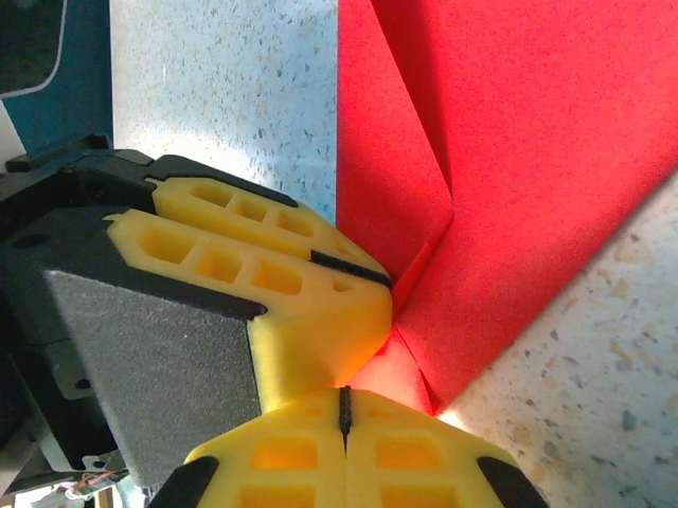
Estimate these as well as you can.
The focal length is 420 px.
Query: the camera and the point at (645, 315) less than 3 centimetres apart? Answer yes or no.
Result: no
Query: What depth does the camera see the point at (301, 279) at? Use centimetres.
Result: 8.9 centimetres
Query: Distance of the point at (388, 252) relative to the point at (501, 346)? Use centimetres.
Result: 3.7 centimetres
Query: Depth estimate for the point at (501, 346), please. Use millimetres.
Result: 82 millimetres
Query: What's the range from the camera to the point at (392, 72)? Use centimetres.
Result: 10.0 centimetres
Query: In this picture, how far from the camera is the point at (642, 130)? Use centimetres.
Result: 6.0 centimetres
